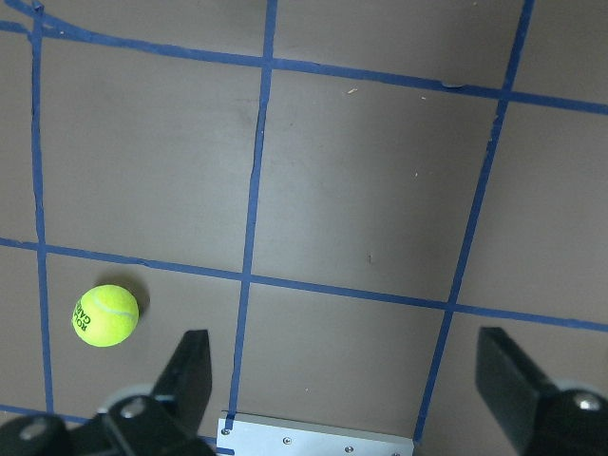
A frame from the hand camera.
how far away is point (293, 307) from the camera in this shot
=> 52.6 centimeters
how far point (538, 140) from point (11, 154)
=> 56.2 centimeters
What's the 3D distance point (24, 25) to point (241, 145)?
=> 24.6 centimeters
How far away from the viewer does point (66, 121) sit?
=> 47.2 centimeters
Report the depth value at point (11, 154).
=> 48.4 centimeters
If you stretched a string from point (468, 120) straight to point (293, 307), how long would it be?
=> 28.3 centimeters
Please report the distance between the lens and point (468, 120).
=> 45.3 centimeters
